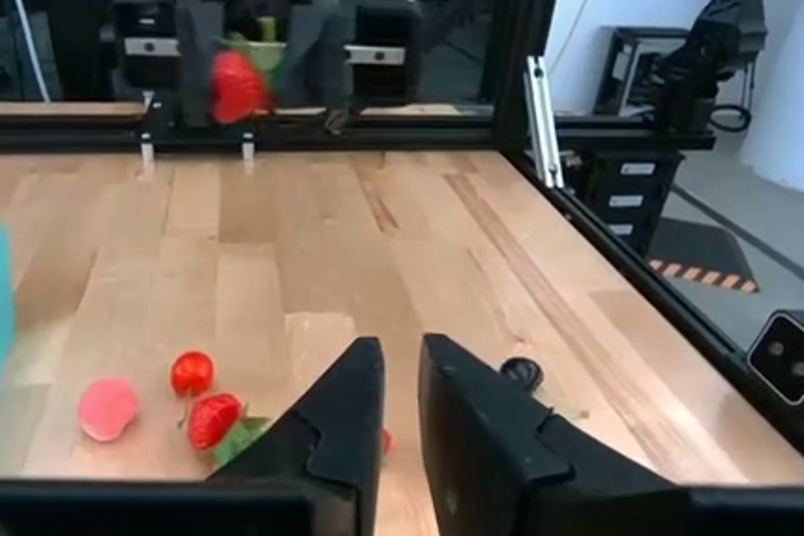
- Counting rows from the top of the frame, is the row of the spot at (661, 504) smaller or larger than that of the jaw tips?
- Larger
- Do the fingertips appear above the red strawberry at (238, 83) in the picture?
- No
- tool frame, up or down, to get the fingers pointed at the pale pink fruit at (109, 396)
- Down
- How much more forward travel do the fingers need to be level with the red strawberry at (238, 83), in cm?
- 21.3 cm
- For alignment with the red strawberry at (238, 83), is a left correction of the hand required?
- Yes
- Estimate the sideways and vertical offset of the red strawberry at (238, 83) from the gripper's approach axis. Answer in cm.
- Left 6.4 cm, then up 3.5 cm
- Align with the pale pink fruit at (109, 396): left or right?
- Left
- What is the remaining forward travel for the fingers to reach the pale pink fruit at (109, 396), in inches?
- 6.9 in
